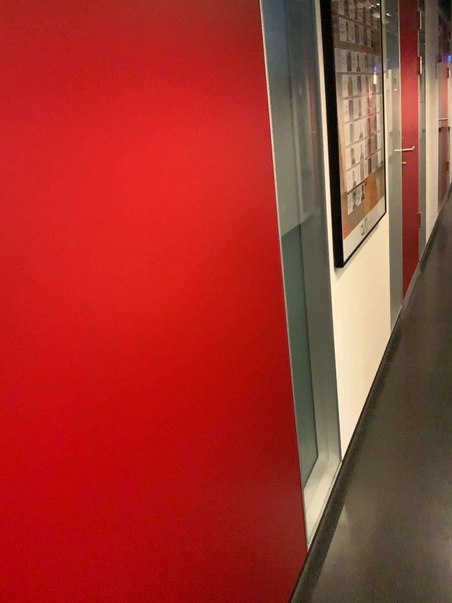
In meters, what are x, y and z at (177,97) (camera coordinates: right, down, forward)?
(-0.08, -0.34, 0.90)

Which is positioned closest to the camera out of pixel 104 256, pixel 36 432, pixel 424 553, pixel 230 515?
pixel 36 432

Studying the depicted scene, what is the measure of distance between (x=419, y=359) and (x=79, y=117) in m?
2.68

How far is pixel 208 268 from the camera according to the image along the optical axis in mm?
1033

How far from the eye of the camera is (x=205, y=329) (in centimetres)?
103

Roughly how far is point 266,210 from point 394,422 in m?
1.53

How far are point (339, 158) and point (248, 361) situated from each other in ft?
3.00

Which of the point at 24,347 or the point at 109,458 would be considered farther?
the point at 109,458

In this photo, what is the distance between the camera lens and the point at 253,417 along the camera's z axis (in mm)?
1259

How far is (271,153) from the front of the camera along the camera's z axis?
1.34m

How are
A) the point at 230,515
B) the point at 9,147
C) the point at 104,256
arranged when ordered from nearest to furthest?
the point at 9,147 → the point at 104,256 → the point at 230,515

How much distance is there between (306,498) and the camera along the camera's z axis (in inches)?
73.3

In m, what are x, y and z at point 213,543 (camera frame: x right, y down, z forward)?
(-0.03, 0.48, 1.09)

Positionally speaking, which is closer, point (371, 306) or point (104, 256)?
point (104, 256)

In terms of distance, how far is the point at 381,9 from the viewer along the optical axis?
253 cm

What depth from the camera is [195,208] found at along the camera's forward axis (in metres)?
0.98

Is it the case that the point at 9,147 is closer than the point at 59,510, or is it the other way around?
the point at 9,147

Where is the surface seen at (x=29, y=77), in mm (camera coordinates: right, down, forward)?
(-224, -255, 603)

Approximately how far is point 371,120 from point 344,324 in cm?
99

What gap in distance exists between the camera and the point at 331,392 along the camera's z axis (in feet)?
6.44

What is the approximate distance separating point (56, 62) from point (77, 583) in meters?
0.67

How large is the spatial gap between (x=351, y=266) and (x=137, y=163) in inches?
56.3

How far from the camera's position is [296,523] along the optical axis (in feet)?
5.09
